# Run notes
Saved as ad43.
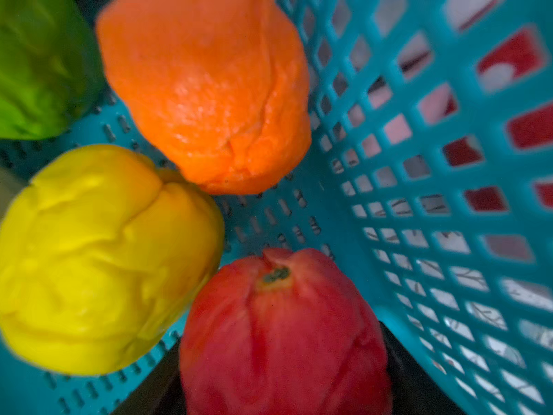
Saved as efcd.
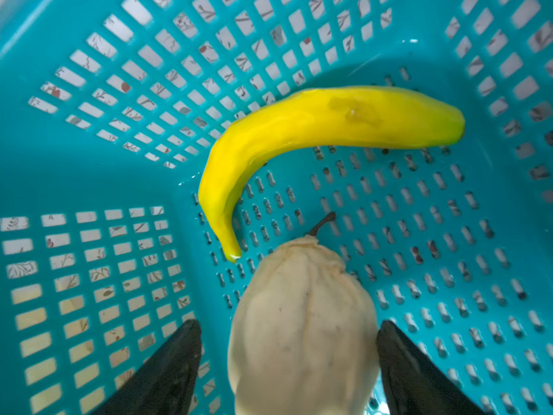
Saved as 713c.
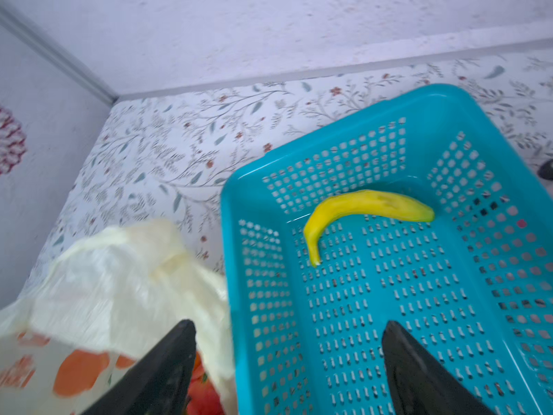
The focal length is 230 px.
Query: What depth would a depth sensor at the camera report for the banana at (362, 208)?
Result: about 27.5 cm
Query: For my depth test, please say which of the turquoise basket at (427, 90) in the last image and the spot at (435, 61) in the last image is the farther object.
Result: the spot at (435, 61) in the last image
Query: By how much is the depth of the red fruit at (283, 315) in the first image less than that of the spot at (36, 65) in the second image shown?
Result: 3.6 cm
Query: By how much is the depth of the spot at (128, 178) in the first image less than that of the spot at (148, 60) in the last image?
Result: 46.6 cm
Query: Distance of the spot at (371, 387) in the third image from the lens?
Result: about 23.8 cm
